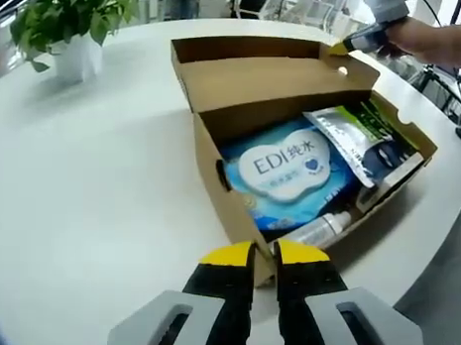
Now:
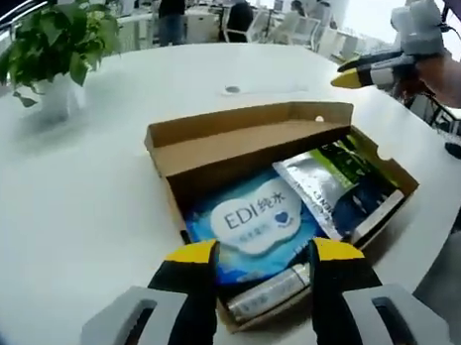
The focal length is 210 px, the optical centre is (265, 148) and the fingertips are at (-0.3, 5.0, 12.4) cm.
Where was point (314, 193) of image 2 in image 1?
[344, 142]
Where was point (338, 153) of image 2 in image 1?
[361, 113]
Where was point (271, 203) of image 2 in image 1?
[300, 151]
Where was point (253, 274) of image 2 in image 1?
[283, 221]
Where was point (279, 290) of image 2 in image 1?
[310, 241]
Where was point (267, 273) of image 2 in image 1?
[297, 221]
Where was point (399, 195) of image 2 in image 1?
[418, 158]
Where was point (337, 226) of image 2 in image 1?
[367, 173]
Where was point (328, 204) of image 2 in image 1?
[357, 153]
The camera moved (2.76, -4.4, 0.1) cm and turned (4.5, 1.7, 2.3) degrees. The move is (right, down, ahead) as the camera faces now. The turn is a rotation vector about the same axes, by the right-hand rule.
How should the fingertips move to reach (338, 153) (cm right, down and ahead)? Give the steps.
In image 1: (361, 113)
Lens distortion: too large to triangulate
Depth: about 29.3 cm
Right of the camera: about 10.7 cm
Down from the camera: about 0.6 cm
From the fingertips = (right, down, depth) - fingertips = (10.7, 0.6, 29.3) - (-0.3, 5.0, 12.4) = (11.0, -4.4, 16.9) cm
Between the fingers? no
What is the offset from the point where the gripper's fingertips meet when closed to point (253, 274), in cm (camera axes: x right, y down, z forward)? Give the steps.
In image 1: (283, 221)
Lens distortion: too large to triangulate
Depth: about 18.7 cm
Right of the camera: about -1.2 cm
Down from the camera: about 12.8 cm
From the fingertips = (right, down, depth) - fingertips = (-1.2, 12.8, 18.7) - (-0.3, 5.0, 12.4) = (-0.9, 7.8, 6.3) cm
Between the fingers? no
